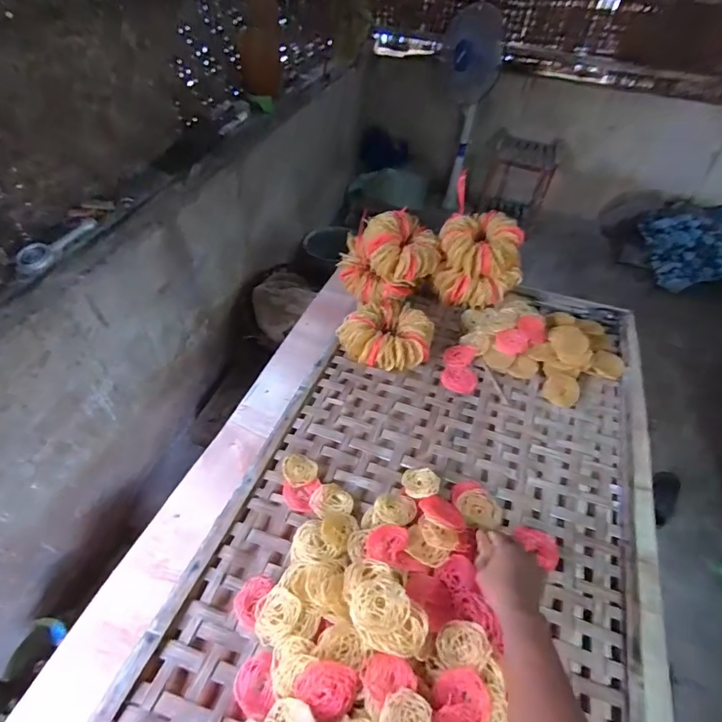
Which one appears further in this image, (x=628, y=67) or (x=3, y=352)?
(x=628, y=67)

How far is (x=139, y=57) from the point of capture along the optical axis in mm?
1053

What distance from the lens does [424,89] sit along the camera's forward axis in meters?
2.232

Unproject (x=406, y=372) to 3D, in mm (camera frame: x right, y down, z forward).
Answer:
(94, 25, 887)

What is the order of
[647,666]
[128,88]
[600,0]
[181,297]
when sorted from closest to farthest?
1. [647,666]
2. [128,88]
3. [181,297]
4. [600,0]

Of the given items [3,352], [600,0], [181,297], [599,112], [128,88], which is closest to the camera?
[3,352]

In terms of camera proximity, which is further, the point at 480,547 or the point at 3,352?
the point at 3,352

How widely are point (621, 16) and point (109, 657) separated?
8.956 feet

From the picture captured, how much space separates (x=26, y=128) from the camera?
2.886ft

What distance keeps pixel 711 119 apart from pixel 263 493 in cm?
256.1

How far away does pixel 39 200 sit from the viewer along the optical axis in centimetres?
95.4

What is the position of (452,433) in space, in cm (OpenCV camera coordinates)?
(17.2, 13.7, 79.3)

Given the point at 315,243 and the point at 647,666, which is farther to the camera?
the point at 315,243

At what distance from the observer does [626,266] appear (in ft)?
7.289

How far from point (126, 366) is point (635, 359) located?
1282 millimetres

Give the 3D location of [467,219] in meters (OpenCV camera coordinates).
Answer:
(0.227, -0.302, 0.905)

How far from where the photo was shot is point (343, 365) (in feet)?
2.882

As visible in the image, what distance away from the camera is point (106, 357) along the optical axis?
110.4 centimetres

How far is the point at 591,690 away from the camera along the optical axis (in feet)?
1.825

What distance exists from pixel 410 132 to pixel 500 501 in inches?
88.29

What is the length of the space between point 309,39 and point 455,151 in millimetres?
957

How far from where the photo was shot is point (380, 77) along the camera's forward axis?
222.3 cm

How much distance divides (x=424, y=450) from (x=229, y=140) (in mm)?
1249
